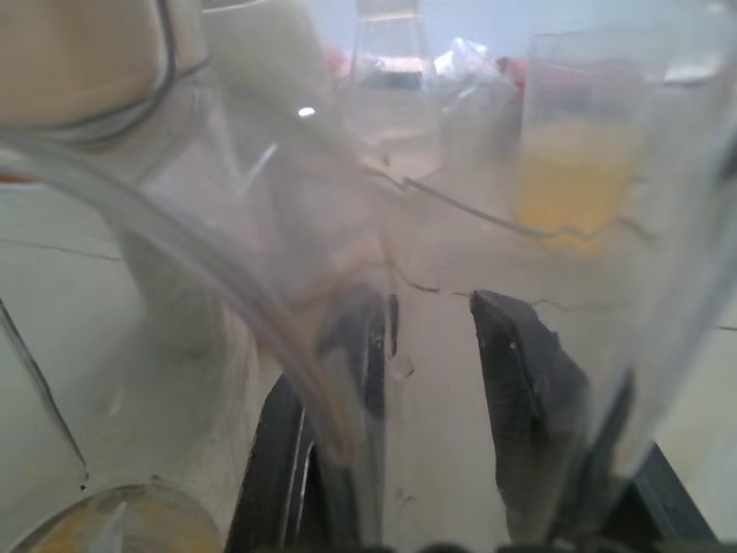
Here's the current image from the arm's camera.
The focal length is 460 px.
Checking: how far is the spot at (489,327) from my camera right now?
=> 8.0 cm
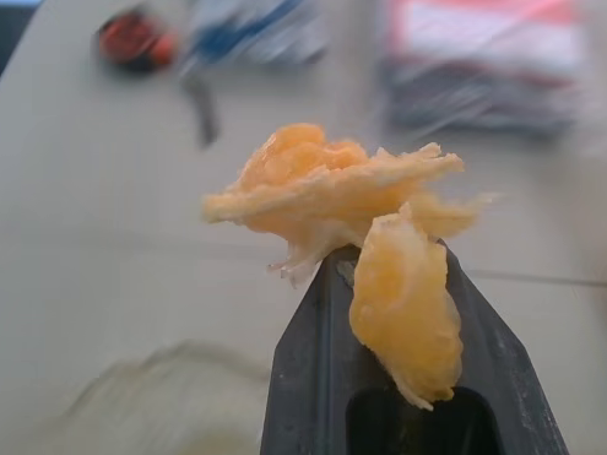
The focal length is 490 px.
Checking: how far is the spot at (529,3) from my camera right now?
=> 39.9 cm
